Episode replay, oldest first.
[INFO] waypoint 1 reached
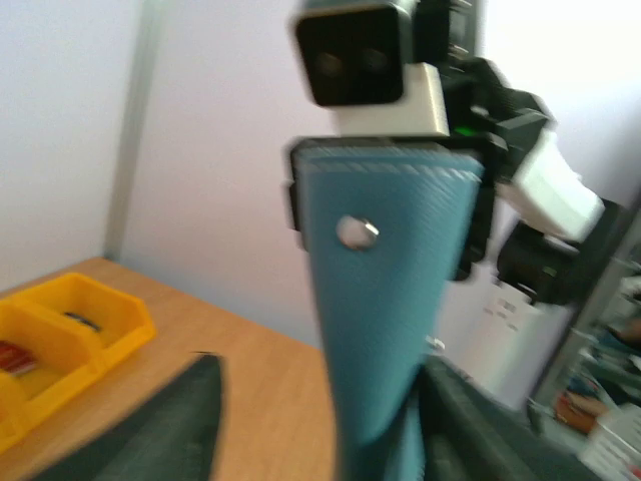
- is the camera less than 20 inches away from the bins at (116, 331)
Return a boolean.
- false
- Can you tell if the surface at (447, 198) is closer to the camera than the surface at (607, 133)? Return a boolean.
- true
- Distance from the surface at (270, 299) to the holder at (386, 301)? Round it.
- 32 inches
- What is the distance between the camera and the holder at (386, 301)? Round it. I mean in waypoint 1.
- 3 inches
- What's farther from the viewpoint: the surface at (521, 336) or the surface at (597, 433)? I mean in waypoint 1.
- the surface at (597, 433)
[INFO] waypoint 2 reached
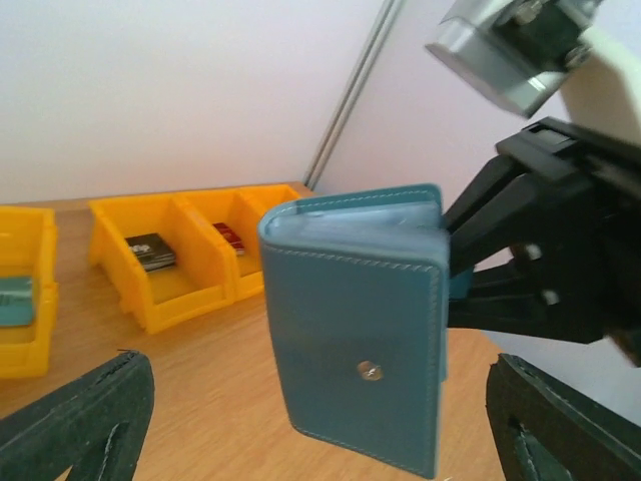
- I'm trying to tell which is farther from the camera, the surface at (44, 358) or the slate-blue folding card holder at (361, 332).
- the surface at (44, 358)
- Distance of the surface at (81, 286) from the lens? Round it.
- 18 inches
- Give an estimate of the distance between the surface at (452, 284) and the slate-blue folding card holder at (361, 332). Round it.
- 2 inches
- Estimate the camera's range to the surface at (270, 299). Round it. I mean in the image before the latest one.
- 35 inches
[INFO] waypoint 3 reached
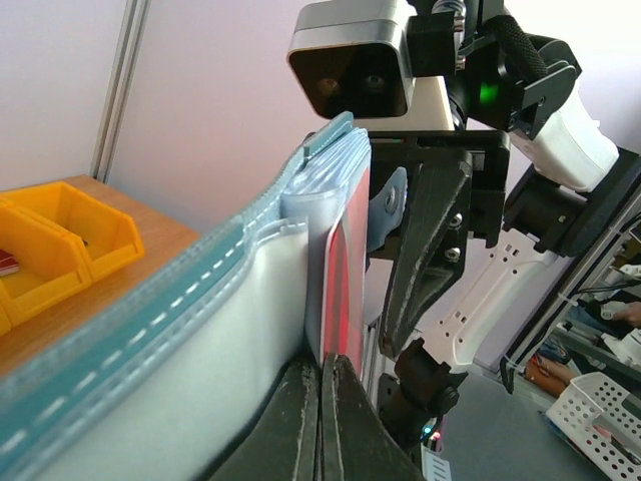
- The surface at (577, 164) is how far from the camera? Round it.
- 15 inches
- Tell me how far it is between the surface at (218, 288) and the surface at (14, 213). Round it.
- 24 inches
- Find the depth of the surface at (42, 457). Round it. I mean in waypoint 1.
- 18 inches
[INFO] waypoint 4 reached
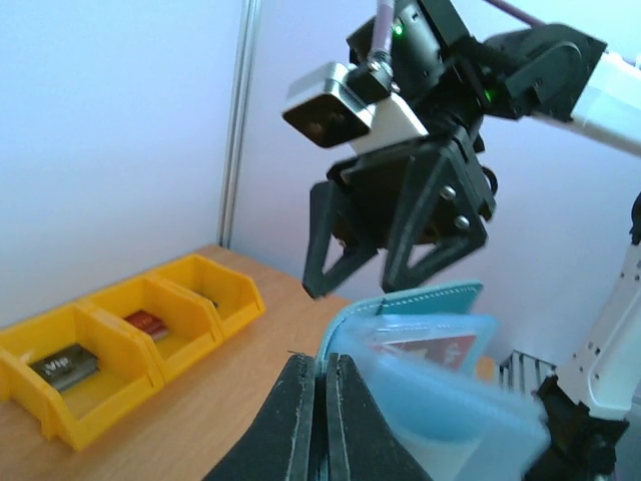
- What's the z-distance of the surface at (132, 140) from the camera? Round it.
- 27 inches
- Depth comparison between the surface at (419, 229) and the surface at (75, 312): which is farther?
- the surface at (75, 312)
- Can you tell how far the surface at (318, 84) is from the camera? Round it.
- 8 inches
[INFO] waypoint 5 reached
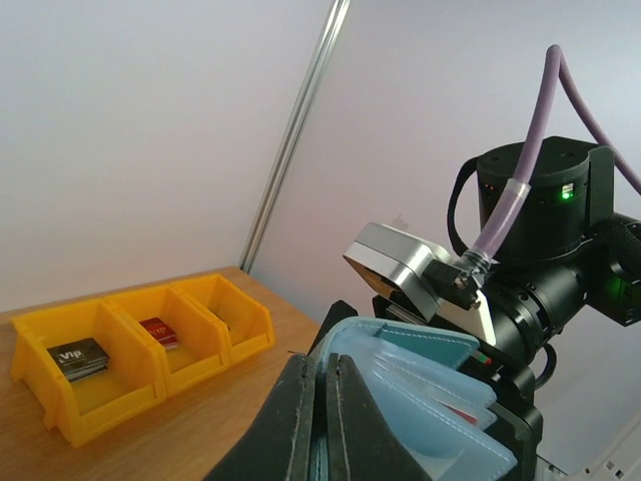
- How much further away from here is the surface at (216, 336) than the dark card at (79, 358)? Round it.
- 3 inches
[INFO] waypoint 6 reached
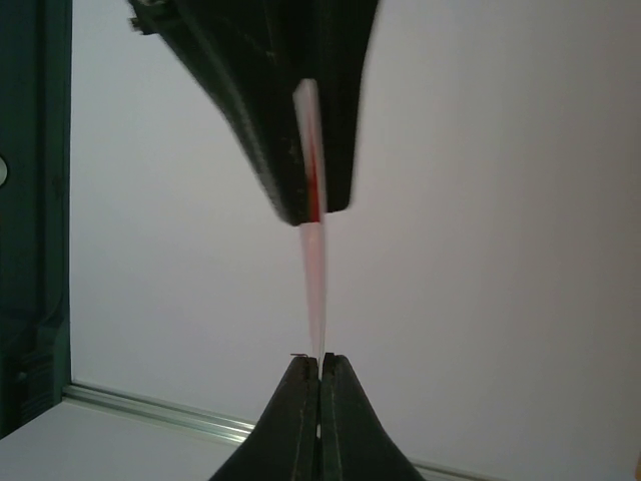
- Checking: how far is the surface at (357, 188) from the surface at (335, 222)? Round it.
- 2 inches
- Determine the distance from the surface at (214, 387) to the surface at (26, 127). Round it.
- 24 inches
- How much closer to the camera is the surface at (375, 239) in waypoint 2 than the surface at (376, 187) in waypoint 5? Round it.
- 29 inches
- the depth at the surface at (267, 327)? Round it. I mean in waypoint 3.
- 3 inches
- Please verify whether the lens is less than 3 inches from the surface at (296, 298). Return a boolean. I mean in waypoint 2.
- false
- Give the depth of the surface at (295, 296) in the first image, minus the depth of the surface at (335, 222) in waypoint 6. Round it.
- 12 inches
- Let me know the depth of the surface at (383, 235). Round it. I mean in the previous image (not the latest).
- 7 inches
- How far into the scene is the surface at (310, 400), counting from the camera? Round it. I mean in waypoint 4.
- 3 inches
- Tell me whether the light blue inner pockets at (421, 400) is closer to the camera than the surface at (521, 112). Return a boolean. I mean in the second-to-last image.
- true
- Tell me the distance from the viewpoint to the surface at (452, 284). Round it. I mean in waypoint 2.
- 7 inches
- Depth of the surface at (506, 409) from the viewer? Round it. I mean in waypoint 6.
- 23 inches
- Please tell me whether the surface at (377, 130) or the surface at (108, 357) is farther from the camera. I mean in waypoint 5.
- the surface at (377, 130)
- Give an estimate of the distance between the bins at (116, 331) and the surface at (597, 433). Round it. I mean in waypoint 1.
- 34 inches
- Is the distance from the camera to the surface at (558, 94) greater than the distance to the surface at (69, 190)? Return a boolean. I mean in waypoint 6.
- false
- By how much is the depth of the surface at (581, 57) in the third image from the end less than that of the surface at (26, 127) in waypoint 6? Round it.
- 19 inches
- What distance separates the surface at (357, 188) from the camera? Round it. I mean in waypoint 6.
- 22 inches
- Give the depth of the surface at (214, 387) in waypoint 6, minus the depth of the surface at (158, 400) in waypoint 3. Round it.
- 23 inches
